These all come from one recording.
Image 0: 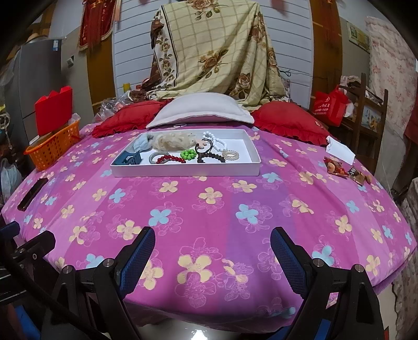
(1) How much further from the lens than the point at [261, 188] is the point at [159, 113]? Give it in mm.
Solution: 308mm
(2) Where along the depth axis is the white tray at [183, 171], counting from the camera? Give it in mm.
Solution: 329mm
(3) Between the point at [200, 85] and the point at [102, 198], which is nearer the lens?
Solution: the point at [102, 198]
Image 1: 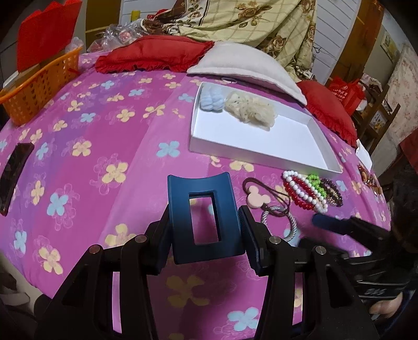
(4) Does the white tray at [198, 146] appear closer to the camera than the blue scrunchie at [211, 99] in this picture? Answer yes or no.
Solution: yes
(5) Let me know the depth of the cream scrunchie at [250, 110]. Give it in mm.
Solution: 300mm
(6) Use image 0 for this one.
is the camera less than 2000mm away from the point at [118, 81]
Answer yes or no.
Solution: yes
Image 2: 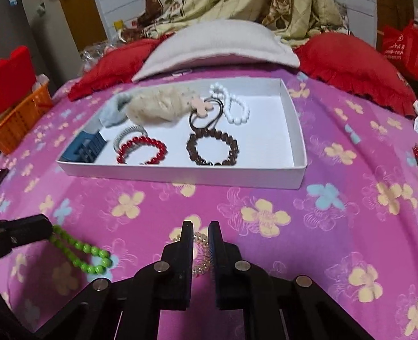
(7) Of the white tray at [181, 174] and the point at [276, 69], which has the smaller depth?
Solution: the white tray at [181, 174]
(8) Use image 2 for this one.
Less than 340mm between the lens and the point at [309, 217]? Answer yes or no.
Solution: yes
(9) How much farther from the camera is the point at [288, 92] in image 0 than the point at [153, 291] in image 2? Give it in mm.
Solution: 998mm
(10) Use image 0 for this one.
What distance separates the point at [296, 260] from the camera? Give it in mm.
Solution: 72mm
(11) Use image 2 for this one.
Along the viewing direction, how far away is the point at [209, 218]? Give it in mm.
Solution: 181mm
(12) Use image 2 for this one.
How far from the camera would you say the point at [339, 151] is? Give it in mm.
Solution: 213mm
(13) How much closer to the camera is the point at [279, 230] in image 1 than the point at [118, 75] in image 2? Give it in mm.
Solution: 322mm
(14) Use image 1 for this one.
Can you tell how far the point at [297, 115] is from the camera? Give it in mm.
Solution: 391mm
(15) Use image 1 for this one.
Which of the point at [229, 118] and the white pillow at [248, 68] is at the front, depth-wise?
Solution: the point at [229, 118]
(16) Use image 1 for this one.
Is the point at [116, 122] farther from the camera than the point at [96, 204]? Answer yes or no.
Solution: yes
